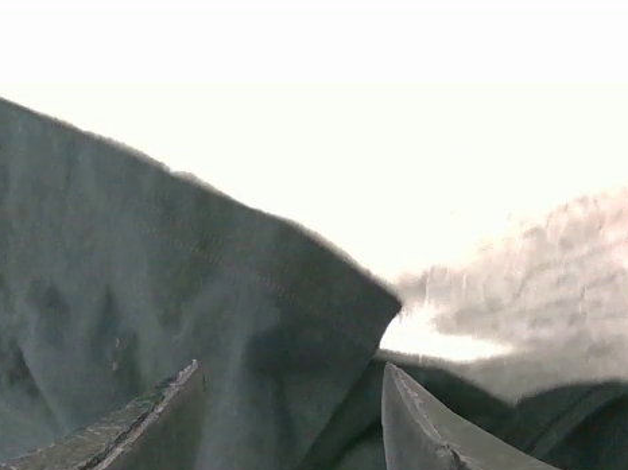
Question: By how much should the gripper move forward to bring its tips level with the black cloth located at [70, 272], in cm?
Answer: 5.7 cm.

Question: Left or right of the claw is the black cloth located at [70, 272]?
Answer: Left.

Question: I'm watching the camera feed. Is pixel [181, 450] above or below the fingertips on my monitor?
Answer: Below.

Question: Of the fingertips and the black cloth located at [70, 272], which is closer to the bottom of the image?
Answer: The fingertips.

